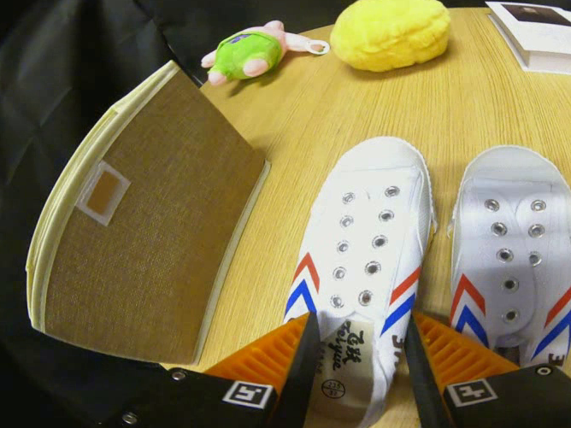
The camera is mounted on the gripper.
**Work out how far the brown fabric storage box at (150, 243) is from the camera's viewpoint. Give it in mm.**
204 mm

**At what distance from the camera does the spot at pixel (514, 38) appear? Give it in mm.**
194 mm

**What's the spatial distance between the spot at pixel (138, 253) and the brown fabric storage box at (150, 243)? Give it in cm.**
1.4 cm

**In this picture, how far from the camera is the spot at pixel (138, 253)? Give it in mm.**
194 mm

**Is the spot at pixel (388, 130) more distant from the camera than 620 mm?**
No

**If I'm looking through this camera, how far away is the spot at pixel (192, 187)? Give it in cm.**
23.6 cm

